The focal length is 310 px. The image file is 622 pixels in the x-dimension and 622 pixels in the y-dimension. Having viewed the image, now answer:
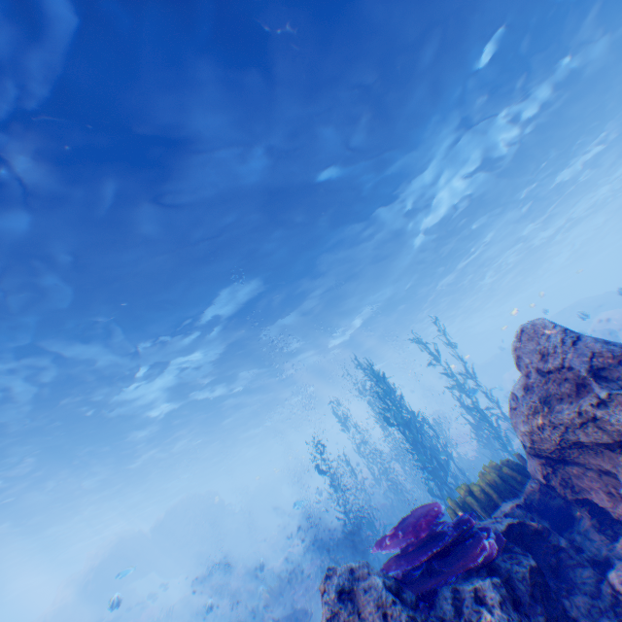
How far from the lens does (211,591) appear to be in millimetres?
24000

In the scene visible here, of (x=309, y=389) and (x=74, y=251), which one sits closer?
(x=74, y=251)

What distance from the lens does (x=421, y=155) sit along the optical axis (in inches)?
502

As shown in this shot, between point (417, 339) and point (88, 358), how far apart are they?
15024 millimetres

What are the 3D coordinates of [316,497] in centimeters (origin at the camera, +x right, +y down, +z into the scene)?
(79, 2749, 4594)

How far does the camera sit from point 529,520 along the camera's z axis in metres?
4.43

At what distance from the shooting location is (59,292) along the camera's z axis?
384 inches

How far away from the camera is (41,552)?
3644 cm

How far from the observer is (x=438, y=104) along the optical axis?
11.0 m

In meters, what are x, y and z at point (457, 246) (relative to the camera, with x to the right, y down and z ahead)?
(10.51, -4.64, 22.34)

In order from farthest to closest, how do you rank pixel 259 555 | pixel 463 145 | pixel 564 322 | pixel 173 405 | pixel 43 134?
pixel 564 322 → pixel 259 555 → pixel 173 405 → pixel 463 145 → pixel 43 134

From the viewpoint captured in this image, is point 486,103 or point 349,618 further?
point 486,103

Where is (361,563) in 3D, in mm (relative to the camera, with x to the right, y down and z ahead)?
(549, 2764, 3408)

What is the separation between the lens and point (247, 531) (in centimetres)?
3469

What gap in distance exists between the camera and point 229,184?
9586mm

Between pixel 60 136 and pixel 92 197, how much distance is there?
157 centimetres

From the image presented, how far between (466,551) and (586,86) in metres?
20.2

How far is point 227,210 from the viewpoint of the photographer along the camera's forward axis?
10.3 metres

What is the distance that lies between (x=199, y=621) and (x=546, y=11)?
1405 inches

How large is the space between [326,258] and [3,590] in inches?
2640

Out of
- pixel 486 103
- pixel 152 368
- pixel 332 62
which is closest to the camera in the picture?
pixel 332 62

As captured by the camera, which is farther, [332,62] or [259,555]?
[259,555]

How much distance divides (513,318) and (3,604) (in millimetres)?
117141
